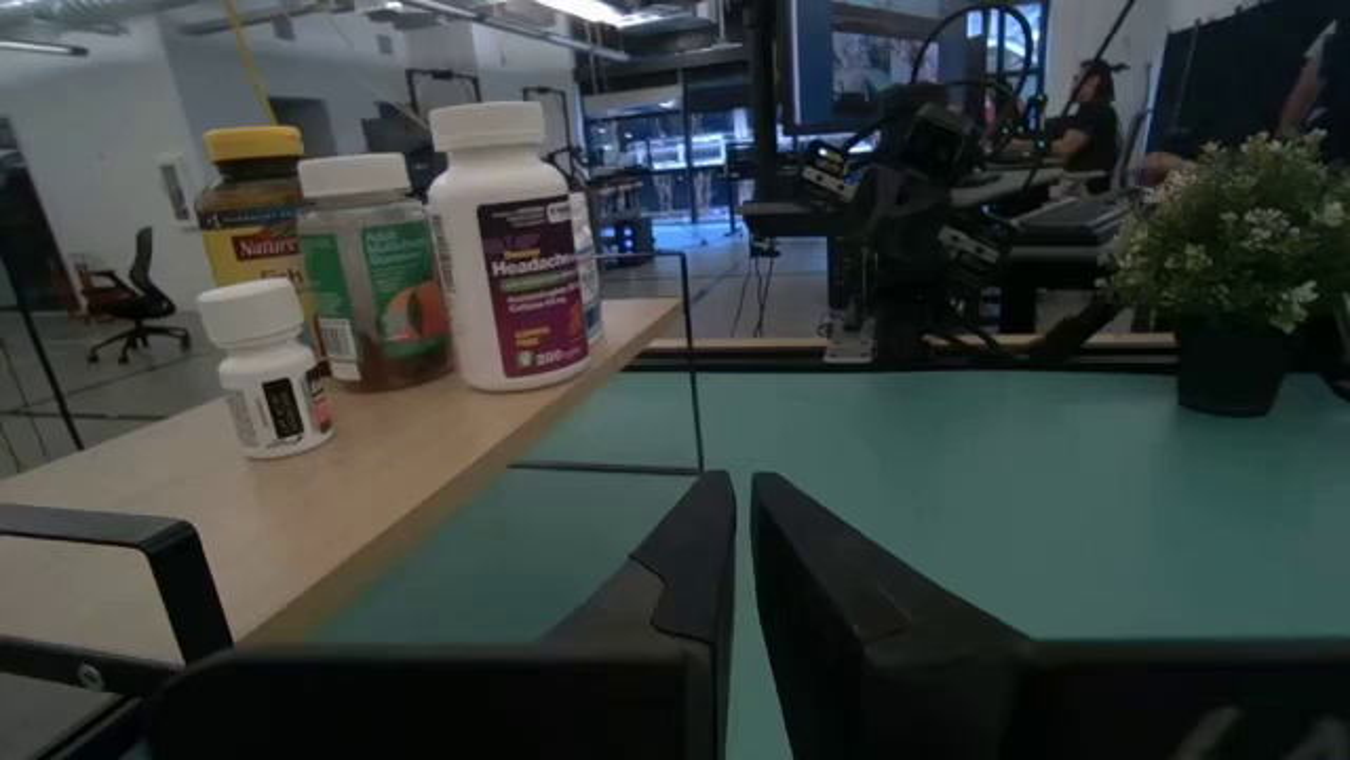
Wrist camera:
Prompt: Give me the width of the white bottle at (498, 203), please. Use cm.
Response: 6.1 cm

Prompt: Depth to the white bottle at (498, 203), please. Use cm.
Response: 29.5 cm

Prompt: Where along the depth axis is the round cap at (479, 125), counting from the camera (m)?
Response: 0.293 m

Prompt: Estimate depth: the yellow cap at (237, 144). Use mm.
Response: 351 mm

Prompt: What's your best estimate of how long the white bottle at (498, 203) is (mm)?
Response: 127 mm

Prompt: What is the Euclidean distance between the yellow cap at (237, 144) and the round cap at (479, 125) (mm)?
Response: 155 mm

